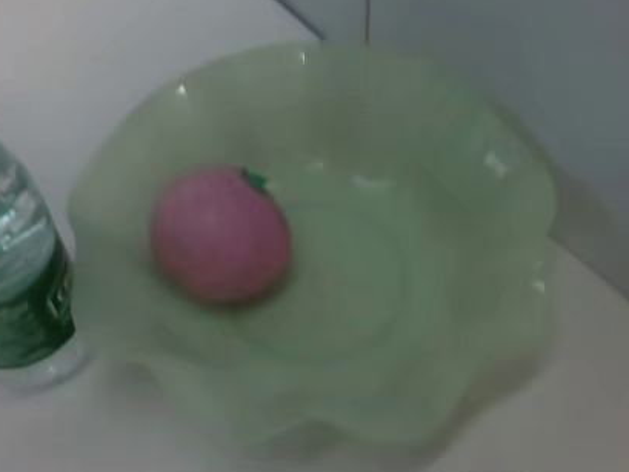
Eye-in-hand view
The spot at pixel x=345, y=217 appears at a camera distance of 47.6 cm.
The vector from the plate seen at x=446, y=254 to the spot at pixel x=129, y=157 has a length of 16.1 cm.
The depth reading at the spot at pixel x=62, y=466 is 41.1 cm.
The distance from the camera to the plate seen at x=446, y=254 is 45.8 cm.
